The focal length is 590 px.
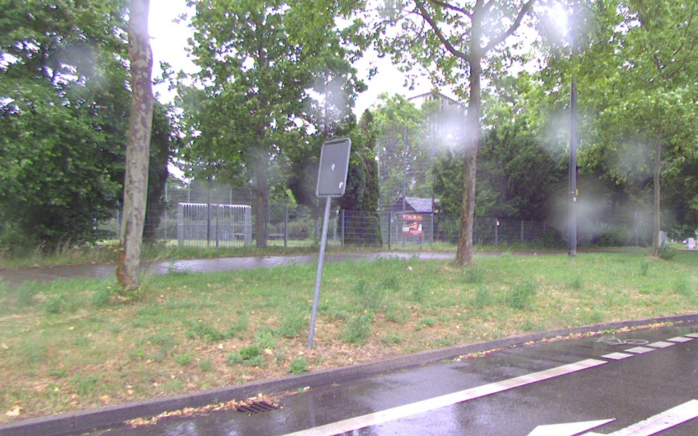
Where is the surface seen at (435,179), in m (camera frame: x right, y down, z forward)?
(4.44, -1.85, 29.76)

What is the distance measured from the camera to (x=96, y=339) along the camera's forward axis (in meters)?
6.52

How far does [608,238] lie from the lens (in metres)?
41.0

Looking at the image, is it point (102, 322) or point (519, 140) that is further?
point (519, 140)

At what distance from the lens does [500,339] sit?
8.40 meters

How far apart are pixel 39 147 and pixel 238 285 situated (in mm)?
7130

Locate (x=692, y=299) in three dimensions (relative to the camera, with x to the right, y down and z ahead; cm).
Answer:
(759, 173, 1253)

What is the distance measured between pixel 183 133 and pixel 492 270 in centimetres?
1101

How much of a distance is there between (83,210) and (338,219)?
10626 millimetres

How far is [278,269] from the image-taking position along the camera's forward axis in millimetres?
12274

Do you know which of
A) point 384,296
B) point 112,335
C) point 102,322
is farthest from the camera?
point 384,296

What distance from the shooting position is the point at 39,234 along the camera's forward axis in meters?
15.5

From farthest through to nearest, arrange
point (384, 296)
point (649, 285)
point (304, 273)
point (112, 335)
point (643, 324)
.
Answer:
1. point (649, 285)
2. point (304, 273)
3. point (643, 324)
4. point (384, 296)
5. point (112, 335)

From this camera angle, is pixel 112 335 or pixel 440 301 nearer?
pixel 112 335

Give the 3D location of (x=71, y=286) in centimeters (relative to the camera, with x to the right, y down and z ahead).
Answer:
(-423, 101, 916)

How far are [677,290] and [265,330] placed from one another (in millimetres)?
10861

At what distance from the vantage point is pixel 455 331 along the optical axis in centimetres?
838

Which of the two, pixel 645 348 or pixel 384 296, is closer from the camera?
pixel 645 348

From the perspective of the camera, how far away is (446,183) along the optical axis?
2903 cm

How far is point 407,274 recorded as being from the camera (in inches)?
506

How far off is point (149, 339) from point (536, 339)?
18.4 ft

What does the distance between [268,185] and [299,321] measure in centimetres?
1450

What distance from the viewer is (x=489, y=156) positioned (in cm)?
3018
